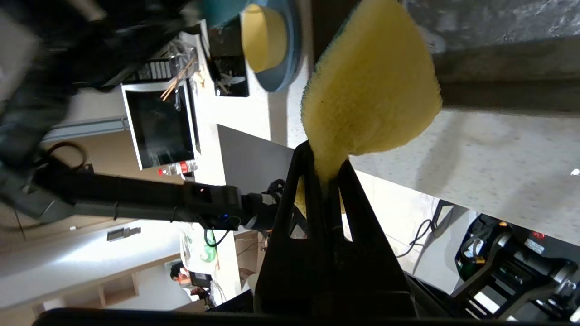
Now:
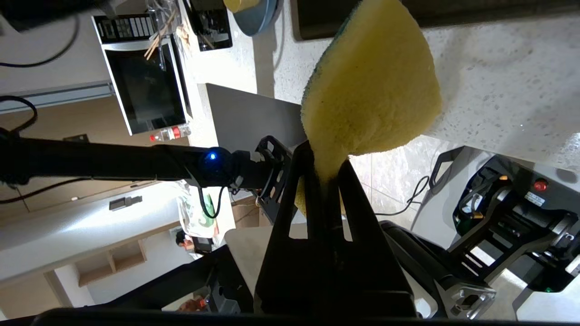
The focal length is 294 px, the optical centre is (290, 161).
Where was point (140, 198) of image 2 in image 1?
[139, 229]
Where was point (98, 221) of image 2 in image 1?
[94, 252]
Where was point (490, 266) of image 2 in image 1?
[495, 313]
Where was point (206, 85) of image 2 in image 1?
[217, 125]
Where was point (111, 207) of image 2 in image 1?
[109, 238]
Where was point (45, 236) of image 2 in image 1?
[39, 266]
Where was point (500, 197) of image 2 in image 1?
[501, 243]
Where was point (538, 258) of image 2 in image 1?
[542, 306]
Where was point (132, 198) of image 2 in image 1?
[131, 229]
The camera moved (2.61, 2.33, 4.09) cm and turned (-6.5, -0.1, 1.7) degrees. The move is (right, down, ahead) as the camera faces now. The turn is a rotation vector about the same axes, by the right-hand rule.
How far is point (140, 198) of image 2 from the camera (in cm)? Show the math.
Same point in image 1: (139, 229)
Lens distortion: small
Without the rotation = (139, 229) rotated by (6.5, 0.1, -1.7) degrees = (144, 199)
Parallax in x = 144 - 140 = 4 px, too small to triangulate
Depth: about 330.0 cm
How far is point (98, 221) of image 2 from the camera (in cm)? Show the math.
Same point in image 1: (94, 252)
Lens distortion: small
Without the rotation = (94, 252) rotated by (6.5, 0.1, -1.7) degrees = (103, 222)
Parallax in x = 103 - 98 = 5 px, too small to triangulate
Depth: about 304.7 cm
